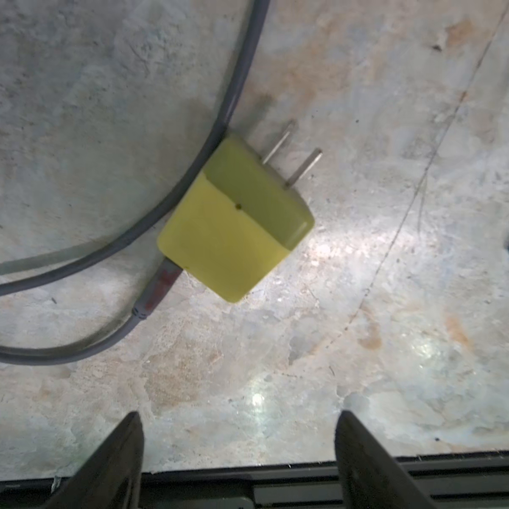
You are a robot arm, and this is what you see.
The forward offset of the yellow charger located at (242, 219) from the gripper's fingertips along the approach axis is 29 mm.
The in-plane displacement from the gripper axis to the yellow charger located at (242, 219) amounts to 1 mm right and 56 mm up.
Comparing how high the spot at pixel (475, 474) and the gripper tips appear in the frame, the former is lower.
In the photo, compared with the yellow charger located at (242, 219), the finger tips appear lower.
